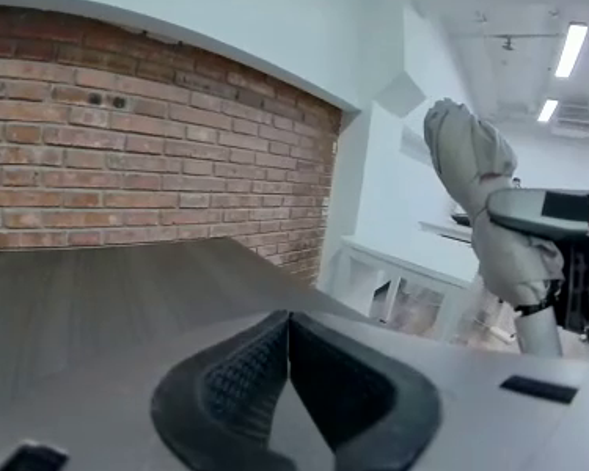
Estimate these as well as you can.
Q1. Tell me how far into the scene the point at [275, 46] sits, measured from the camera. Tell me briefly.
A1. Roughly 0.687 m.

Q2. How far from the camera would you say the point at [294, 184] is? Tell me briefly.
A2. It's roughly 1.133 m from the lens.

Q3. Which is closer to where the photo was taken from, the point at [168, 165] or the point at [415, 234]? Tell me briefly.
A3. It's the point at [168, 165].

Q4. what depth is the point at [84, 168] at
Tell me briefly.
A4. Estimated at 0.534 m.

Q5. How much distance separates the camera from the point at [437, 267]? Tell me briefly.
A5. Close to 0.884 m.

Q6. Length of the straight line joining the point at [415, 234] and the point at [168, 165]? Tell me briefly.
A6. Approximately 1.412 m.

